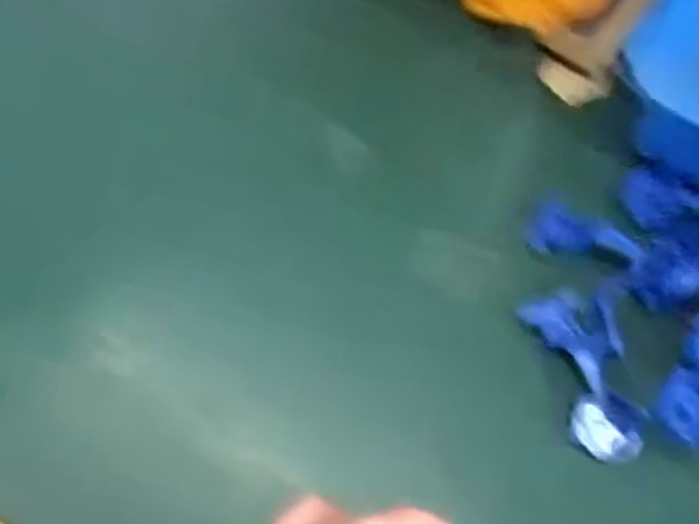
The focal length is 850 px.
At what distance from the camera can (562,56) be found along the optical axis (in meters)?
0.461

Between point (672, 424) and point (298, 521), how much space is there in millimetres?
165

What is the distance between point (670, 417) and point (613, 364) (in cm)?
4.0

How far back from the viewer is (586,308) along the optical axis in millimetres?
415

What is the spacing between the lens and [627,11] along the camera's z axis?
45.2 cm

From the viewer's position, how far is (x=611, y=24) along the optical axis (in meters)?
0.455

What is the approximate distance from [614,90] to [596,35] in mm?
30

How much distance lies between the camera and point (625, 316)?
410 mm

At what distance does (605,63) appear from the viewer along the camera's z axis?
0.457 meters

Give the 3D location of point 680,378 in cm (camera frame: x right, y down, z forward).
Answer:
(14.4, 5.1, 37.5)

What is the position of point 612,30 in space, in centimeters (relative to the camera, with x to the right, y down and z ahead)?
(13.7, -12.1, 45.3)

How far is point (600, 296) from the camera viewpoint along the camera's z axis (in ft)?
1.355

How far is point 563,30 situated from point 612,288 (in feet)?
0.461

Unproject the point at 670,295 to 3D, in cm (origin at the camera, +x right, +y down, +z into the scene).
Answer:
(14.9, 1.6, 40.0)

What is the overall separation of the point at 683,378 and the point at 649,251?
71 millimetres

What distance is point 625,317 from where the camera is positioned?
0.410 metres

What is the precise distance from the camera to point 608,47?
1.484 feet
